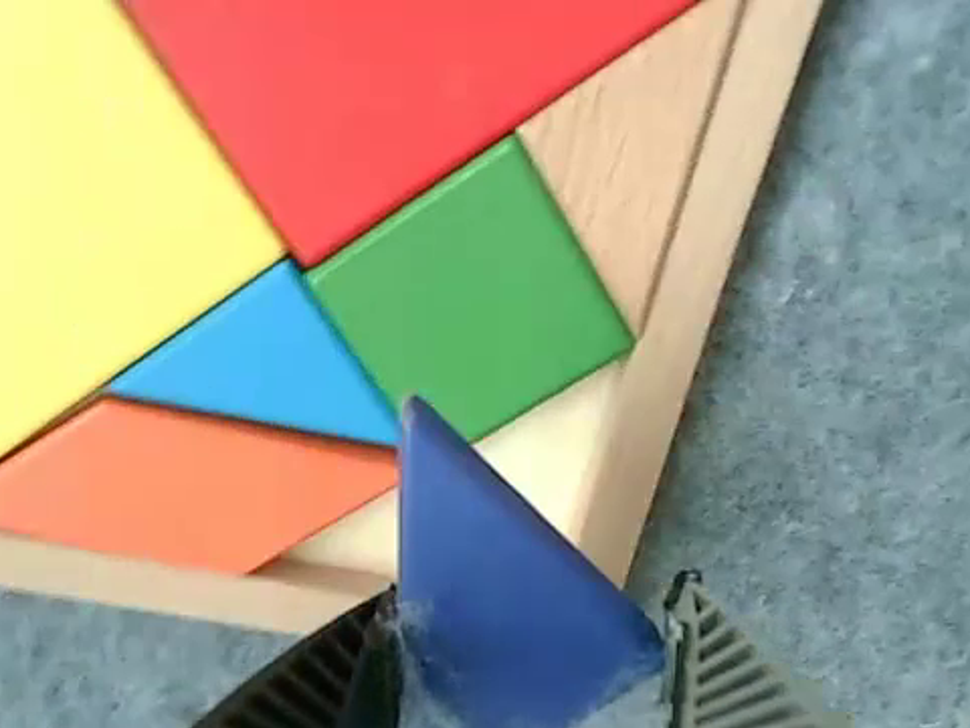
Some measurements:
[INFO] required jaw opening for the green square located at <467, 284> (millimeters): 36
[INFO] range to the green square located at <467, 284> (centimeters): 13.2
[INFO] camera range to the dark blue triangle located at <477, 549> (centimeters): 11.4
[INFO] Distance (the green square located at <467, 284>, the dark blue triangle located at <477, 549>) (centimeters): 4.1
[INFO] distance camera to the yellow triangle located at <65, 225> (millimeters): 127
